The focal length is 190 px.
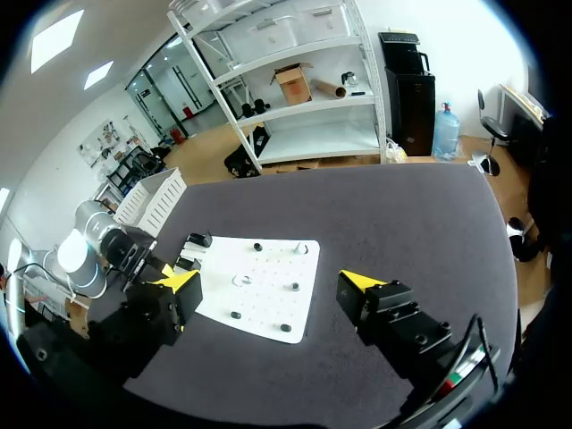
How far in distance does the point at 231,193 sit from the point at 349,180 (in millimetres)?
282

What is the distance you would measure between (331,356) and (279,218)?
0.25 metres

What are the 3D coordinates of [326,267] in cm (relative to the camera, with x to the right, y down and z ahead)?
(7.6, 8.7, 26.1)

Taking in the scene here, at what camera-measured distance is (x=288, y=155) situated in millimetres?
1600

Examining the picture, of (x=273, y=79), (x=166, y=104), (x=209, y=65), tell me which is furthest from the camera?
(x=166, y=104)

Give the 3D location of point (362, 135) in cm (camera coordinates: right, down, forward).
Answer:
(74.6, -62.7, 140.8)

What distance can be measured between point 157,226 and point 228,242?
0.29 meters

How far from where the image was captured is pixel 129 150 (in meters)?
3.37

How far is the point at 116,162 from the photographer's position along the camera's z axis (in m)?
2.85

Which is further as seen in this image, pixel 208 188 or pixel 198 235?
pixel 208 188

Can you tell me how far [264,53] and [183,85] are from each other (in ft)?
9.61

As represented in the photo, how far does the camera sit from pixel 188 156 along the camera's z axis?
3084 mm

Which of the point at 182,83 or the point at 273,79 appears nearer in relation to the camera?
the point at 273,79

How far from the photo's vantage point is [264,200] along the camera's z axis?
0.41 m

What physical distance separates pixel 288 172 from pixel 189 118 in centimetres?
450.6

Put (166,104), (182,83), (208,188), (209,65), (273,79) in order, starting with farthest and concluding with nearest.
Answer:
1. (166,104)
2. (182,83)
3. (209,65)
4. (273,79)
5. (208,188)

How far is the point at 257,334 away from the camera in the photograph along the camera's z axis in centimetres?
22.3

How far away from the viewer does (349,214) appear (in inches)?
11.93

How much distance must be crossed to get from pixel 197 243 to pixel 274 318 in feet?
0.75

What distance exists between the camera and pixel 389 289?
69mm

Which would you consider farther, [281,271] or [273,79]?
[273,79]

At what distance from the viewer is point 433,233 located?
8.50 inches

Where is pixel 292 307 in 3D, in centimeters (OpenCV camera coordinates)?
(2.4, 13.5, 23.5)
